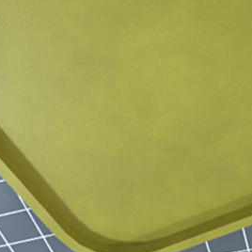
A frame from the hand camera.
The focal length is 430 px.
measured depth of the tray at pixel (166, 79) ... 20.5 cm
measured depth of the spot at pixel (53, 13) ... 19.0 cm
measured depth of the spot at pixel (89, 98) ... 21.2 cm
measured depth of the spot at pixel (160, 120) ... 21.8 cm
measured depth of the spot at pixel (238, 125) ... 21.8 cm
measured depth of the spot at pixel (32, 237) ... 26.9 cm
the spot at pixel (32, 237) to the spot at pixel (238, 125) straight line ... 14.4 cm
